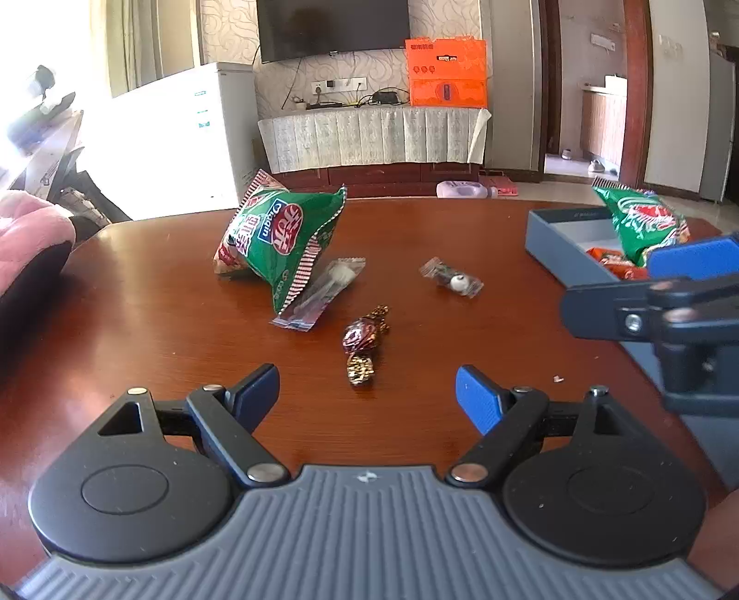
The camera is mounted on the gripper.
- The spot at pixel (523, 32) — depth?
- It's roughly 156.7 cm from the lens.
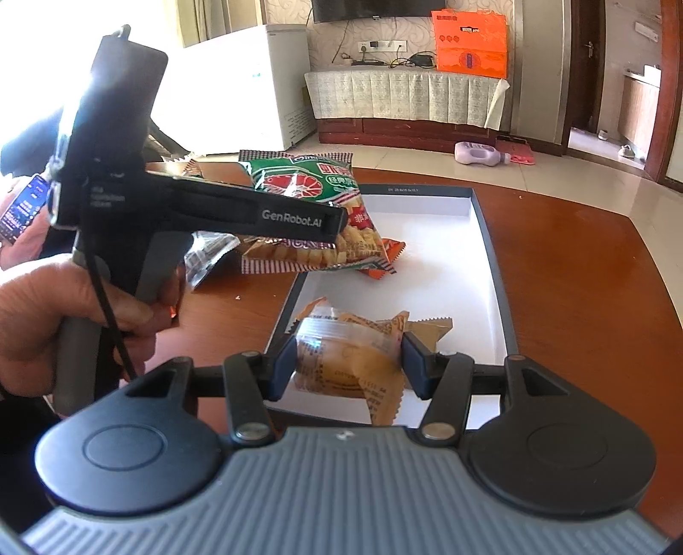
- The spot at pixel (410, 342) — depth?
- It's roughly 11.3 cm from the lens.
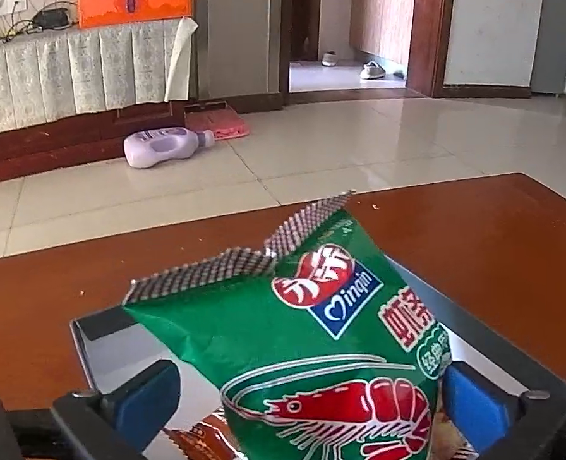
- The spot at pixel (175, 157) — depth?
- It's roughly 164.1 cm from the lens.
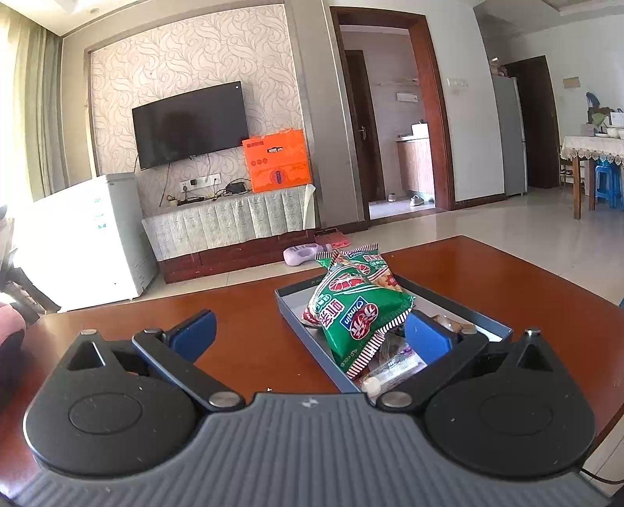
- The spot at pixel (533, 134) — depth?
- It's roughly 299.0 cm from the lens.
